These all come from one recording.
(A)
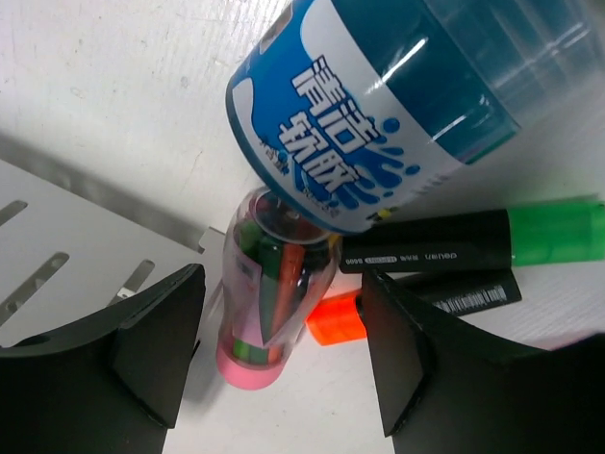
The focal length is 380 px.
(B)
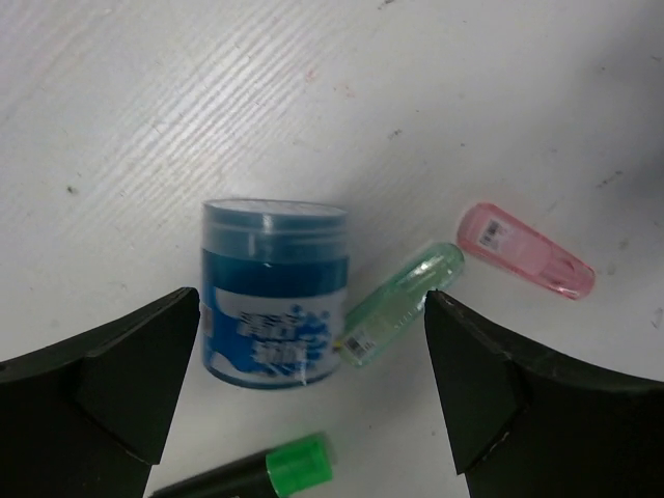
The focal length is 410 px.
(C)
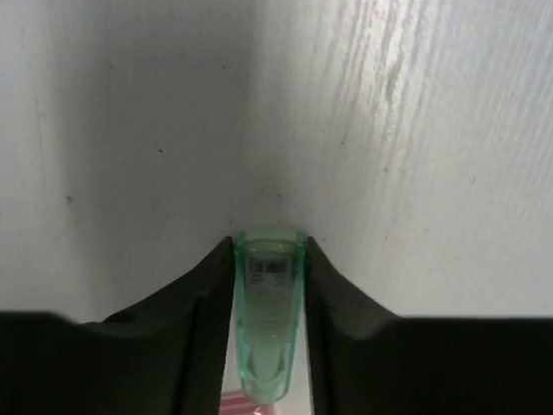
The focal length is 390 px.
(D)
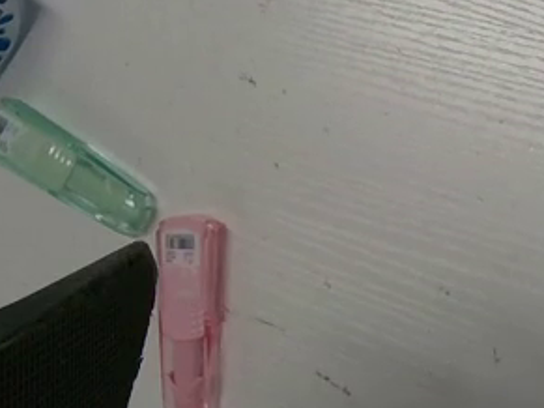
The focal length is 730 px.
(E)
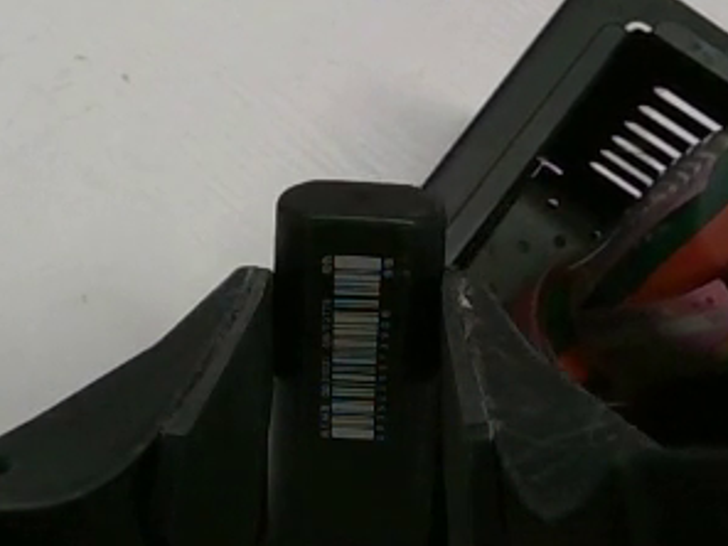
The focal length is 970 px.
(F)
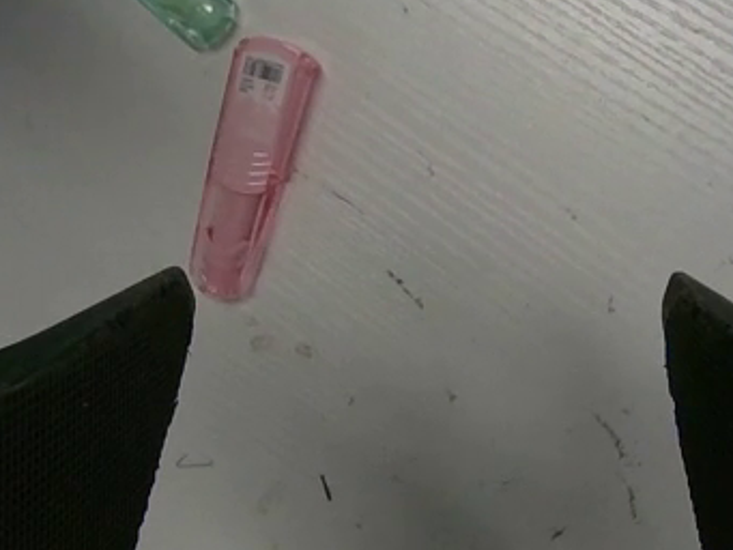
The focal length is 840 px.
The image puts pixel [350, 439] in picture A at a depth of 31 cm.
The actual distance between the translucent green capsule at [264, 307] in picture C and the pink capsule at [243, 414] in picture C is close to 6 cm.
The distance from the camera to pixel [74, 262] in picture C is 15 cm.
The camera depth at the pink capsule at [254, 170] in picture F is 27 cm.
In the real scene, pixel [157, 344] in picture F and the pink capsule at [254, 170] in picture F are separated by 14 cm, point to point.
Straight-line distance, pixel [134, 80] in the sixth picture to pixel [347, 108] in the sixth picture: 7 cm.
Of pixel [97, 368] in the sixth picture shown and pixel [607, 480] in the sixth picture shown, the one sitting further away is pixel [607, 480] in the sixth picture shown.
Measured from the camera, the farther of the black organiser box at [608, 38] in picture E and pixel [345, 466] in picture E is the black organiser box at [608, 38] in picture E.
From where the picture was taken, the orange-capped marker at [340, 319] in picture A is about 20 cm away.
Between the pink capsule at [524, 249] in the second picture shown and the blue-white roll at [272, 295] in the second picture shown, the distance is 14 cm.
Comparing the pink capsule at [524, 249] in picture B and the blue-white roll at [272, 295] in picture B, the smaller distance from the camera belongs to the blue-white roll.
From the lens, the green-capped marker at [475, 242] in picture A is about 15 cm away.
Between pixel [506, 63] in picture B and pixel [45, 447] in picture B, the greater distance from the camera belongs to pixel [506, 63] in picture B.
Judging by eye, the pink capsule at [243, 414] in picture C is 17 cm from the camera.
